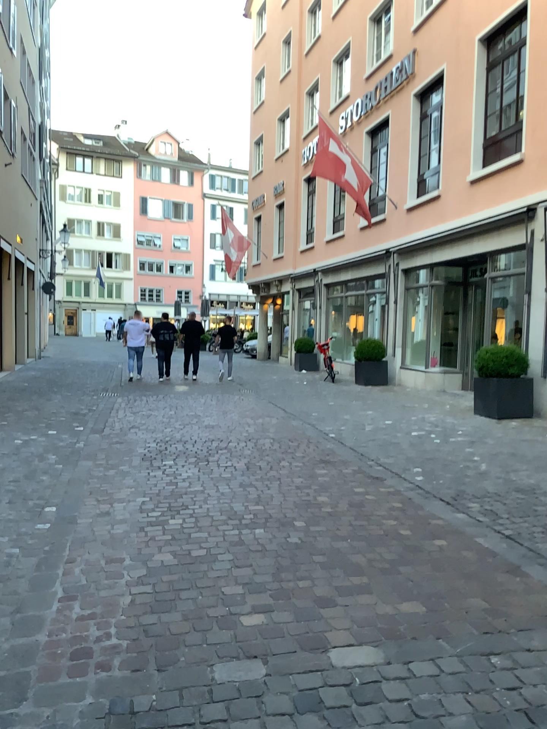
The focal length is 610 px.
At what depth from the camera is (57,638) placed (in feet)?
8.34

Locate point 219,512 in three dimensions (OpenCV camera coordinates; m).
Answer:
(-0.37, 1.08, 4.22)

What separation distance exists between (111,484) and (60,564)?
1622 millimetres

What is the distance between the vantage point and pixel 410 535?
3805 mm

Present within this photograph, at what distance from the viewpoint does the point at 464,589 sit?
3004mm

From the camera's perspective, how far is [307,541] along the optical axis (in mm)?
3645

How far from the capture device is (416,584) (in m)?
3.05

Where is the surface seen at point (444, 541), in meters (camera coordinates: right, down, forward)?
(1.05, 1.13, 3.72)

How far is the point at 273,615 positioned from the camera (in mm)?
2693

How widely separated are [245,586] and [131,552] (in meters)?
0.82

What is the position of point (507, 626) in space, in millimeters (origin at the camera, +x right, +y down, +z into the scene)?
(1017, 1170, 2629)

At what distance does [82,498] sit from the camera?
4.54 m

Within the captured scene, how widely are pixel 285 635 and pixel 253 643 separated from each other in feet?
0.47

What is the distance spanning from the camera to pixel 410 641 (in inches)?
97.8

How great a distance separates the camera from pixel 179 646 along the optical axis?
2.45m
